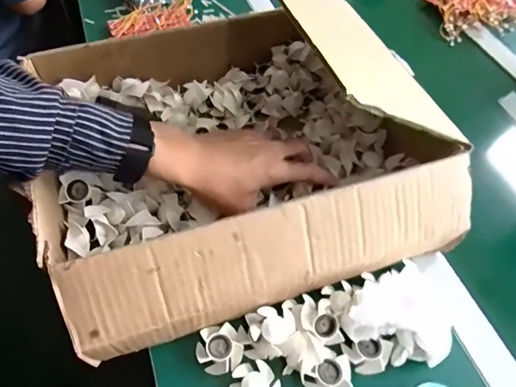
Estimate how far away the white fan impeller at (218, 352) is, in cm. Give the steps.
Edges: (225, 322), (225, 374)
True span ≈ 4.9 cm
Span in the image = 374 - 322 = 52 px
Focal length ≈ 400 px
Depth = focal length * true span / span in the image = 400 * 4.9 / 52 = 37.7 cm
